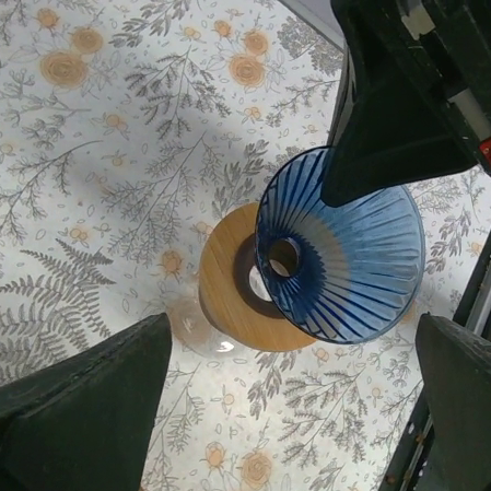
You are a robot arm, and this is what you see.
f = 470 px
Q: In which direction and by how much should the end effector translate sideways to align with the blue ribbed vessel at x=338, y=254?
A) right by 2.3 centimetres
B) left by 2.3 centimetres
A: A
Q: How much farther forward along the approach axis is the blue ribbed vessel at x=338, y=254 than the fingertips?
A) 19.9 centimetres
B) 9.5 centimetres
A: B
